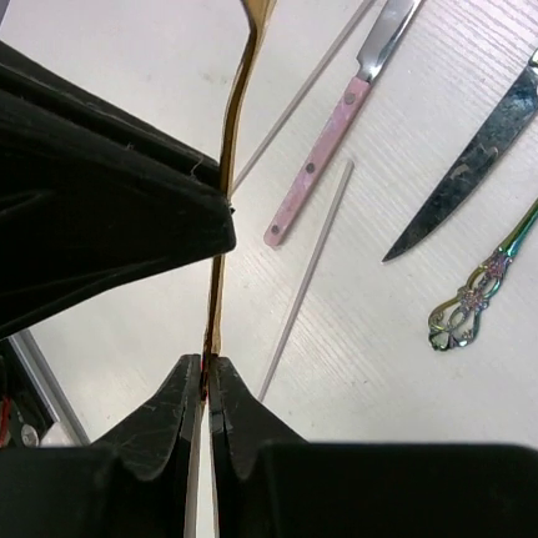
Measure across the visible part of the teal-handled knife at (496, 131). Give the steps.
Actual size: about 1.6 cm
Opposite edges: (485, 123), (511, 142)
Size in the image = sqrt((511 - 485)^2 + (142 - 123)^2) = 32 px
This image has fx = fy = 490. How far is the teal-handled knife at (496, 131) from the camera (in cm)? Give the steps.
Distance from the camera = focal length * actual size / size in the image = 490 * 1.6 / 32 = 24.5 cm
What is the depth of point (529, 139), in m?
0.244
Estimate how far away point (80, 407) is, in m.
0.485
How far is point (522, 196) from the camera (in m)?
0.248
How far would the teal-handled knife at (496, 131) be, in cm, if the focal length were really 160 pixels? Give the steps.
Distance from the camera = focal length * actual size / size in the image = 160 * 1.6 / 32 = 8.0 cm
